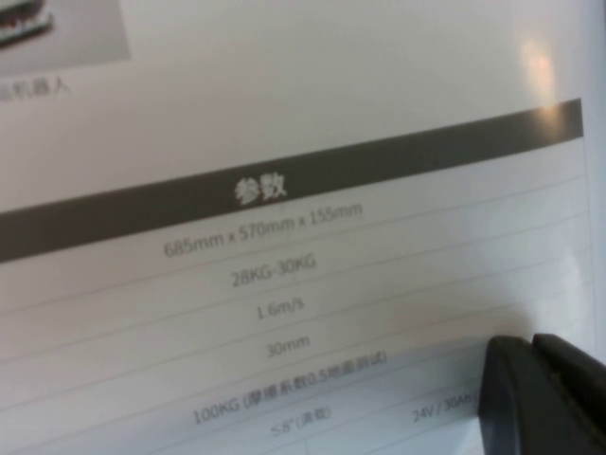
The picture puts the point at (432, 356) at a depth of twelve centimetres.
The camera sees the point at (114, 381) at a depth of ten centimetres.
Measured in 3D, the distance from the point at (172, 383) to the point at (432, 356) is five centimetres.
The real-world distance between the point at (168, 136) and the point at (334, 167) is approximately three centimetres.
